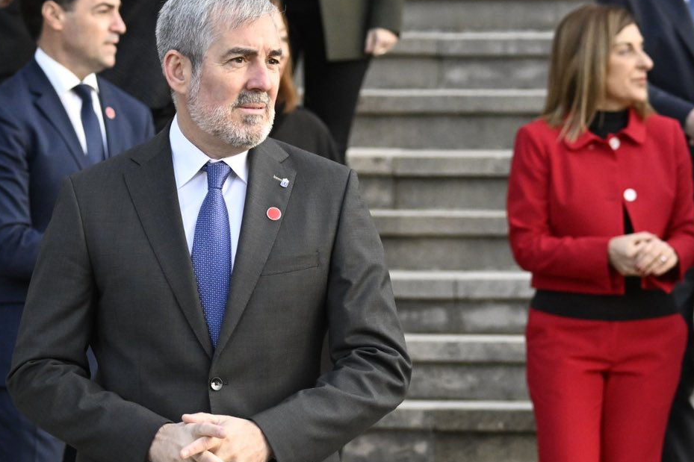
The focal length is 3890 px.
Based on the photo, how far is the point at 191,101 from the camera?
6971 millimetres

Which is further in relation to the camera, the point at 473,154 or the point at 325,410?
the point at 473,154

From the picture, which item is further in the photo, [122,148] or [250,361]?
[122,148]

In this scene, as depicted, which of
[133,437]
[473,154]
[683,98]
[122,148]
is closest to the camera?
[133,437]

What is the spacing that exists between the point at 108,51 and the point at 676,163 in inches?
72.8

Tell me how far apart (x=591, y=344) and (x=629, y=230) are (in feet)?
1.20

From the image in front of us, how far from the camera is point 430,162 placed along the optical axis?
16.1 m

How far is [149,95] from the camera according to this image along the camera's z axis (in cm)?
1310

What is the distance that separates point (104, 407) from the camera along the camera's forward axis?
21.9 feet

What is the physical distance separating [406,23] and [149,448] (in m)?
12.1

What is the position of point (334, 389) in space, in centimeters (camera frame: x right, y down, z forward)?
(-2, 28, 678)

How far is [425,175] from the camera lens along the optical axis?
52.8 ft

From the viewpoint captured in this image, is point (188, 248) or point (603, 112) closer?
point (188, 248)

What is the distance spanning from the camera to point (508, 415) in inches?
532

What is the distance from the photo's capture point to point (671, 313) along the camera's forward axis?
11392 millimetres

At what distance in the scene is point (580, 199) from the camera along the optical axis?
11.3 metres

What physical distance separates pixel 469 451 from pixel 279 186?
6.71 meters

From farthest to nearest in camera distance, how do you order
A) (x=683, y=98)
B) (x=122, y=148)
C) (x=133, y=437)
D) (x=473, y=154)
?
(x=473, y=154) > (x=683, y=98) > (x=122, y=148) > (x=133, y=437)

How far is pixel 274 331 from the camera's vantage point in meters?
6.87

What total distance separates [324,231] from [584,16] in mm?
4490

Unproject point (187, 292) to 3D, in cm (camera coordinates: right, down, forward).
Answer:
(-28, 11, 683)

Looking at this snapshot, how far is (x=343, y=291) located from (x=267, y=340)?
201mm

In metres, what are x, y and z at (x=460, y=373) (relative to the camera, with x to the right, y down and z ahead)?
(0.42, 0.52, 14.23)
